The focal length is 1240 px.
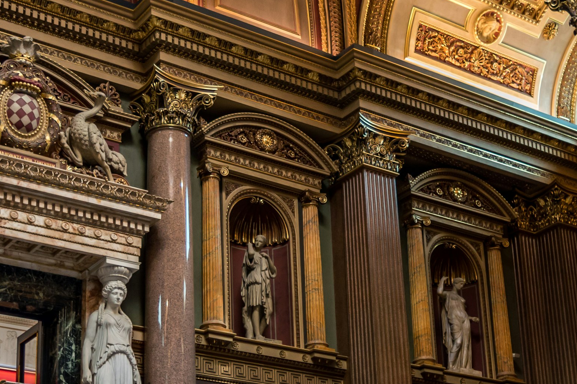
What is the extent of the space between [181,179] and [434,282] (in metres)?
4.70

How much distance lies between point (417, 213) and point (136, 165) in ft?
14.1

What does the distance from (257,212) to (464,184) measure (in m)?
3.46

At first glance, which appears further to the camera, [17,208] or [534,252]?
[534,252]

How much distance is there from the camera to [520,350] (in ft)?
59.2

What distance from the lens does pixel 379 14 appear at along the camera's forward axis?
57.7 ft

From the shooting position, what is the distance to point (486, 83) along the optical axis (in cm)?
1901

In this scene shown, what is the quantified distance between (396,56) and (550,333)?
4.63 metres

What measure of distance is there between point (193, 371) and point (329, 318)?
265 centimetres

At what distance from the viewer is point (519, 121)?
60.2ft

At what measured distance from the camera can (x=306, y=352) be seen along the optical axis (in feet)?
51.6

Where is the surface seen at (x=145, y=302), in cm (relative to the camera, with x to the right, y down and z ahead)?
(-167, 128, 1468)

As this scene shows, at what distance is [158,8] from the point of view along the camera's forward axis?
51.2ft

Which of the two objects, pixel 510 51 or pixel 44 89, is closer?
pixel 44 89

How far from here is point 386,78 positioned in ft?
56.2

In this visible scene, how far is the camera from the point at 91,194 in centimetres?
1408

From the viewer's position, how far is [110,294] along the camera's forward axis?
13.9m

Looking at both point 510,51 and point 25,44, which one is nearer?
point 25,44

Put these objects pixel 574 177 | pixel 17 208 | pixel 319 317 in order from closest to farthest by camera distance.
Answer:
pixel 17 208, pixel 319 317, pixel 574 177

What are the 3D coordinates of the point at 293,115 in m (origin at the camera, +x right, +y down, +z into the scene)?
(0.07, -1.03, 16.73)

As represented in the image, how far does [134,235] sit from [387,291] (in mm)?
3589

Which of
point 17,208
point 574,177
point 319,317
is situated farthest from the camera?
point 574,177

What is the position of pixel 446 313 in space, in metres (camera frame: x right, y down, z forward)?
(2.26, 1.73, 17.69)
